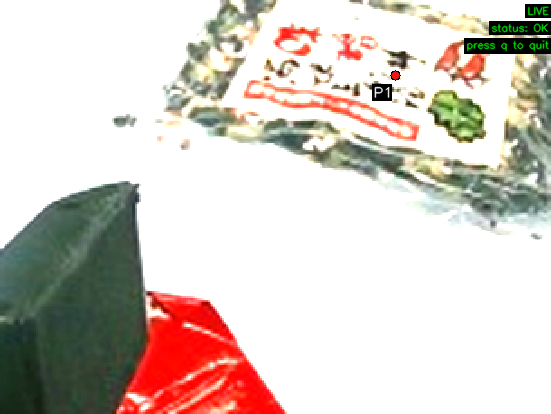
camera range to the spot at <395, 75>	33.3 centimetres
